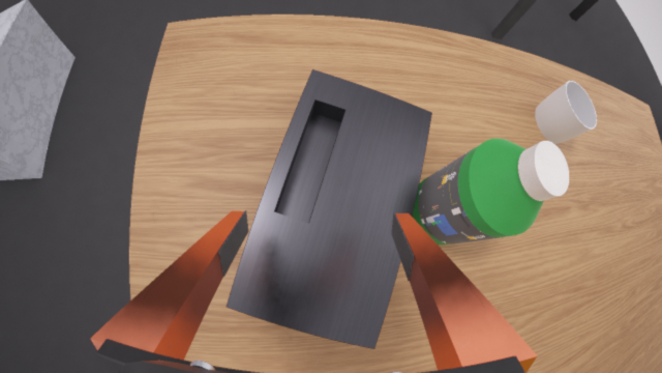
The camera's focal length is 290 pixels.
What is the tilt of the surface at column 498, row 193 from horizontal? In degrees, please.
54°.
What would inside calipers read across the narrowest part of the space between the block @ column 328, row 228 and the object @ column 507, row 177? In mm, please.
8 millimeters.
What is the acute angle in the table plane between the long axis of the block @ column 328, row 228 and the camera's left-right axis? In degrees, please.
73°.
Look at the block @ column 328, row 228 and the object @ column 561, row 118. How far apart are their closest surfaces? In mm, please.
170 millimeters.
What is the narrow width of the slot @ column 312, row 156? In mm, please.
25 millimeters.
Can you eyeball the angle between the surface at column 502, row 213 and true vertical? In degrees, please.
36°.
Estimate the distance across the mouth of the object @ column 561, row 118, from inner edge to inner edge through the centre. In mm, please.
59 millimeters.
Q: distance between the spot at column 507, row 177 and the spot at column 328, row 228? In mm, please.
117 millimeters.
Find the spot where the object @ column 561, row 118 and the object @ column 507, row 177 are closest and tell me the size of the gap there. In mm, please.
147 millimeters.
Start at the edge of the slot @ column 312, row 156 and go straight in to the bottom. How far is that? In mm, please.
23 millimeters.
